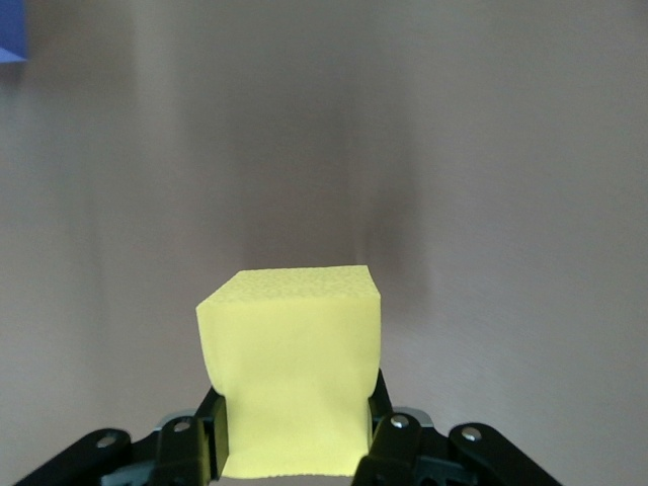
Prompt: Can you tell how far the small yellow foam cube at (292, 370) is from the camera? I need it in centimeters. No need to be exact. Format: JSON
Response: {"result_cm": 12}

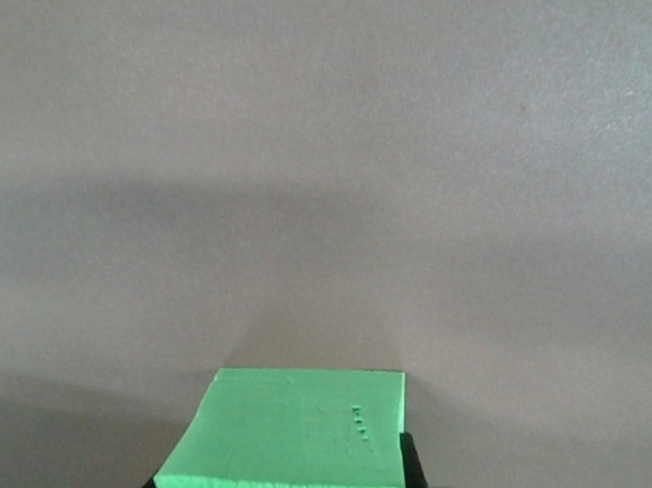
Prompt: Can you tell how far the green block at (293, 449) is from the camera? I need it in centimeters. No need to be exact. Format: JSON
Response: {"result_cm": 14}

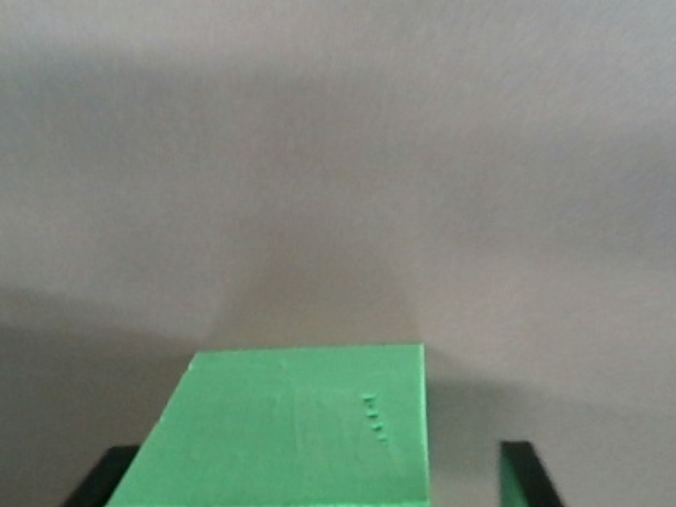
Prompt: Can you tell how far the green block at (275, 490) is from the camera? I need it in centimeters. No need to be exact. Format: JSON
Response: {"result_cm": 13}

